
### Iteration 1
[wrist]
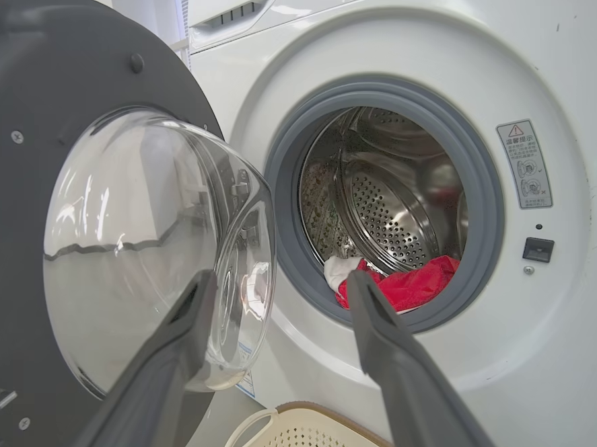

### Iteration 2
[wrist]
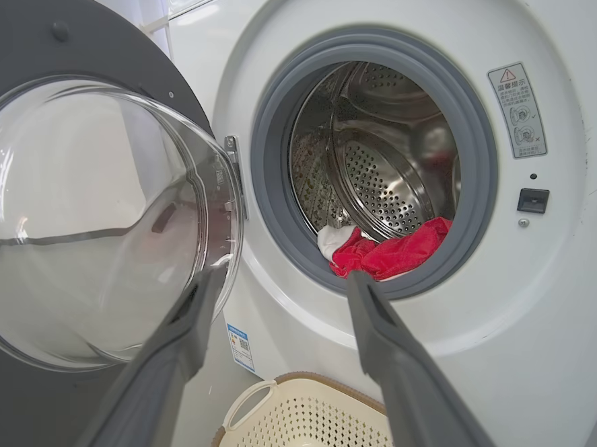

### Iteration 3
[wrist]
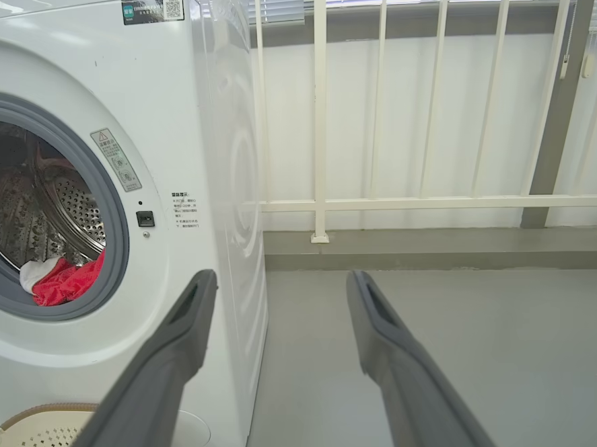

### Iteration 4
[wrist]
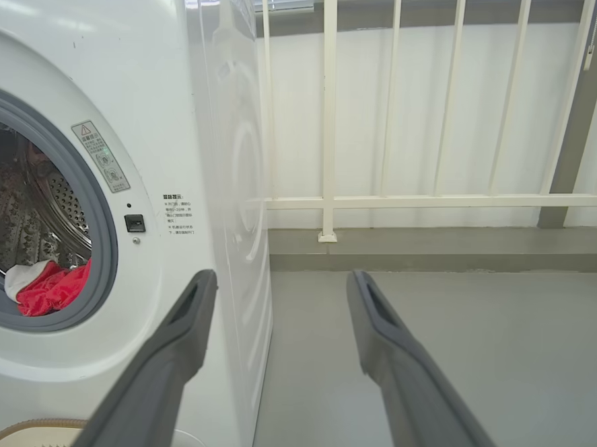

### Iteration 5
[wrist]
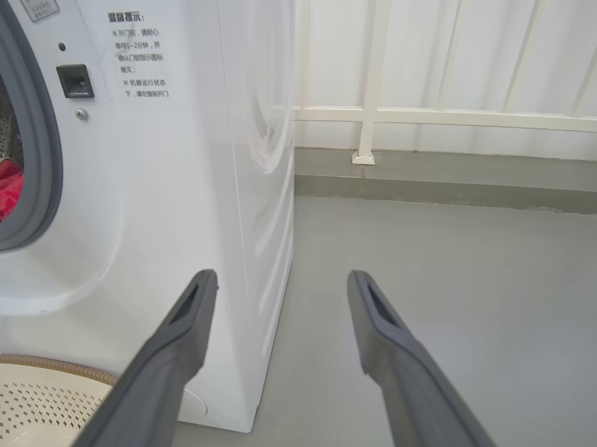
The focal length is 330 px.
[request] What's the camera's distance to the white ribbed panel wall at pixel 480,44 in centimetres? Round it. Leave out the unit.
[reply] 107
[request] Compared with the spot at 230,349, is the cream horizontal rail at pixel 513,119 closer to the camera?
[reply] No.
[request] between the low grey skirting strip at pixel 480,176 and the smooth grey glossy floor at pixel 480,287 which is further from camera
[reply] low grey skirting strip
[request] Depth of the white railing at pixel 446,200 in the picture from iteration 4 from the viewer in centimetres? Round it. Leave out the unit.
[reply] 133
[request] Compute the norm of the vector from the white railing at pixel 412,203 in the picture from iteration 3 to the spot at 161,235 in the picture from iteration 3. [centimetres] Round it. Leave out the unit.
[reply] 115
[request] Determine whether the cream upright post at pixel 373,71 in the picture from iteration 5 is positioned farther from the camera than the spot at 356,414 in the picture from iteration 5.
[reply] Yes.
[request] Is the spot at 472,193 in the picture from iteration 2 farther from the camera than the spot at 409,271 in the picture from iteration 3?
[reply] No.
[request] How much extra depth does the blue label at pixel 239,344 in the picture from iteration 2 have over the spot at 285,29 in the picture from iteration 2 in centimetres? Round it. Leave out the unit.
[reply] 28
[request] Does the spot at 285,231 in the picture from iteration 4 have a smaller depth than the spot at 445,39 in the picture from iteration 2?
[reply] No.
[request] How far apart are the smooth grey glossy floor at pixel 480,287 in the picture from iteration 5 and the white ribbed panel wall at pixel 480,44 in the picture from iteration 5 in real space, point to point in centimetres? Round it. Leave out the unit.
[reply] 76
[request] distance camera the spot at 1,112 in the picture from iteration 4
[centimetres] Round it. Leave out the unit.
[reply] 34
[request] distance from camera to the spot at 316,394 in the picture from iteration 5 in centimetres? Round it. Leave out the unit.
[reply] 53
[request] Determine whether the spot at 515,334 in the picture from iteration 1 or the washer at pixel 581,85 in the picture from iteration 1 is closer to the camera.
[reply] washer at pixel 581,85 in the picture from iteration 1
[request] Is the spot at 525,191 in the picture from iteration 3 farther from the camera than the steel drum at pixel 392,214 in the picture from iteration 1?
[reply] Yes.
